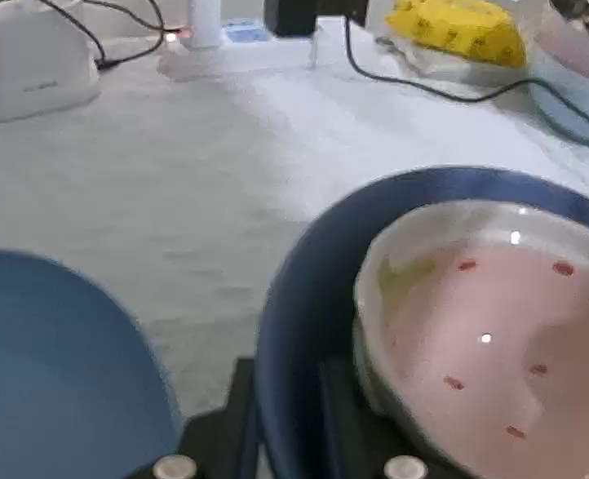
Q: In this picture, how far from the camera is the spot at x=347, y=403?
A: 9.8 cm
Q: Give the 3D distance separating the spot at x=521, y=241 and the spot at x=347, y=403.
A: 10.0 cm
Q: Between the spot at x=458, y=370 and the spot at x=271, y=416, which is at greater depth?
A: the spot at x=458, y=370
Q: Compare the spot at x=365, y=96 with the spot at x=413, y=327: which one is closer to the camera?
A: the spot at x=413, y=327
Q: Distance of the spot at x=540, y=215 from the lens?
A: 16.1 cm
Q: What depth does the camera see the spot at x=521, y=241 at?
A: 16.3 cm
